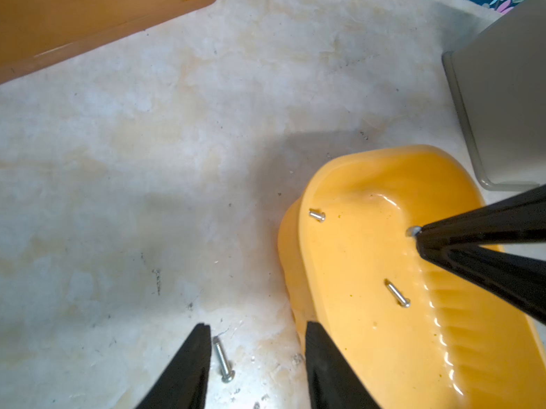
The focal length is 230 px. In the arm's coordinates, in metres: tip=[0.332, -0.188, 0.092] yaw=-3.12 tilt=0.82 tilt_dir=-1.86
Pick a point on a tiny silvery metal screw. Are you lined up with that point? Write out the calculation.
Tiny silvery metal screw: at (228, 373)
Spot straight below the gripper: (231, 309)
Gap right in the image: about -0.001 m
Gap up in the image: about -0.037 m
Image right, in the arm's axes = (cos(yaw), sin(yaw)) = (cos(-3.12), sin(-3.12)) = (-1.000, -0.022)
Image up, in the arm's axes = (-sin(yaw), cos(yaw)) = (0.022, -1.000)
Move = gap right * image right + gap up * image up = -0.001 * (-1.000, -0.022) + (-0.037) * (0.022, -1.000) = (0.000, 0.037) m
New position = tip + move = (0.332, -0.188) + (0.000, 0.037) = (0.332, -0.151) m
Distance to move = sqrt(0.000^2 + 0.037^2) = 0.037 m
Lined up (within 0.02 m)? 0.037 >= 0.02, so no
